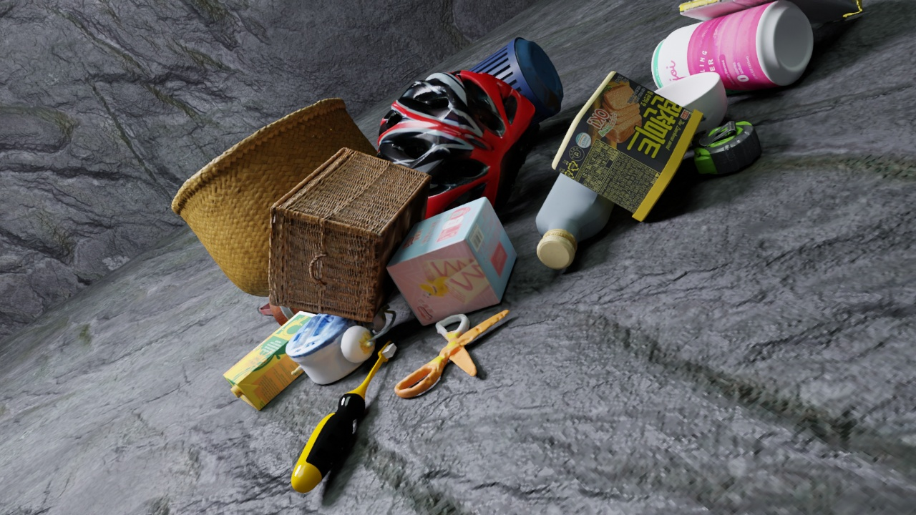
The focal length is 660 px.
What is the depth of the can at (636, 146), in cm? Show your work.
Edge pixels: (657, 92), (595, 193)
Actual size: about 11.5 cm
Size in pixels = sqrt((657 - 595)^2 + (193 - 92)^2) = 119 px
Depth = focal length * actual size / size in pixels = 660 * 11.5 / 119 = 63.8 cm
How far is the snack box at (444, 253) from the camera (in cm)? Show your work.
Edge pixels: (397, 287), (510, 240)
Actual size: about 12.6 cm
Size in pixels = sqrt((510 - 397)^2 + (287 - 240)^2) = 122 px
Depth = focal length * actual size / size in pixels = 660 * 12.6 / 122 = 68.2 cm
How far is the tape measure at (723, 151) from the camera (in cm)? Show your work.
Edge pixels: (693, 149), (761, 149)
Actual size: about 6.5 cm
Size in pixels = 761 - 693 = 68 px
Depth = focal length * actual size / size in pixels = 660 * 6.5 / 68 = 63.1 cm
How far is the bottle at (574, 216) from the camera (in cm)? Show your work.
Edge pixels: (588, 188), (544, 265)
Actual size: about 8.9 cm
Size in pixels = sqrt((588 - 544)^2 + (265 - 188)^2) = 89 px
Depth = focal length * actual size / size in pixels = 660 * 8.9 / 89 = 66.0 cm
